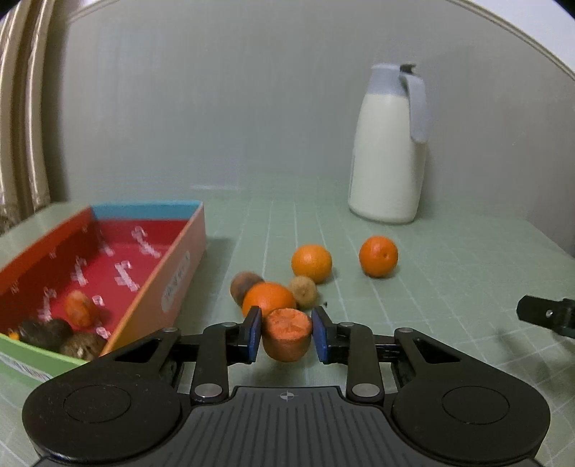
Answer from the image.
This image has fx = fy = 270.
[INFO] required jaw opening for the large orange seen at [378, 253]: 4.2 centimetres
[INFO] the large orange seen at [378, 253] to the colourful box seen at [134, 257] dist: 27.4 centimetres
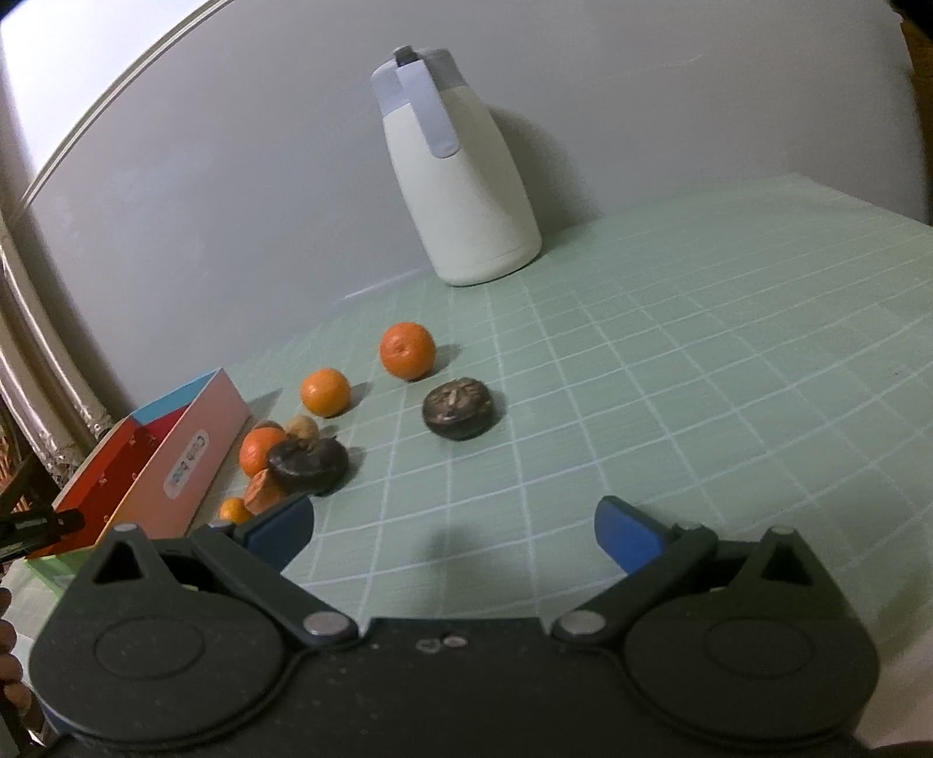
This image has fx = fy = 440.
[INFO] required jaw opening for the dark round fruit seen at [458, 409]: 4.0 centimetres
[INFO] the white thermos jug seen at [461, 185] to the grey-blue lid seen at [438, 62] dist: 14.0 centimetres
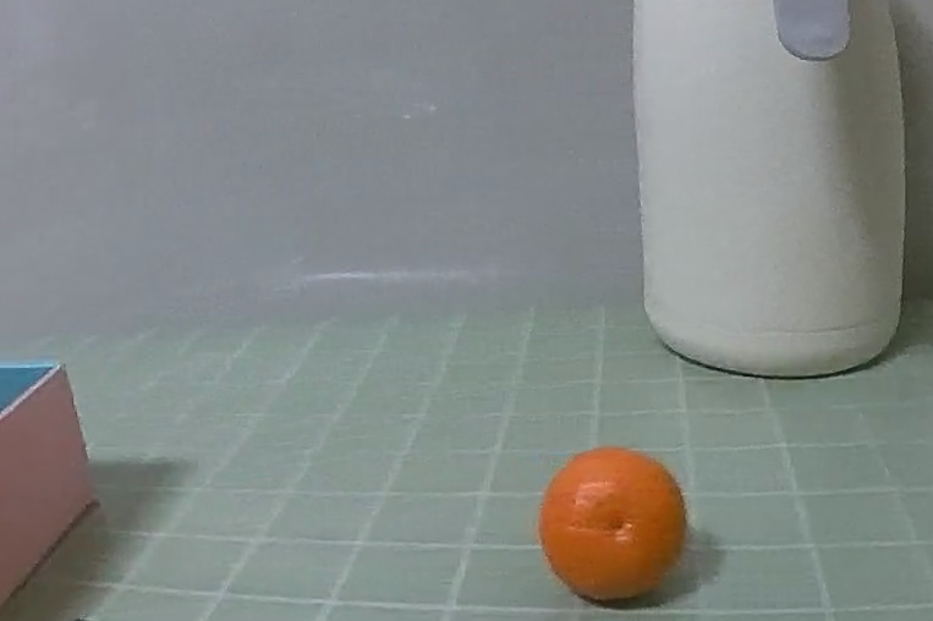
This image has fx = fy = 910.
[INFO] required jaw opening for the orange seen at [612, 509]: 4.1 centimetres
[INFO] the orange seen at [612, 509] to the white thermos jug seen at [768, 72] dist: 20.2 centimetres
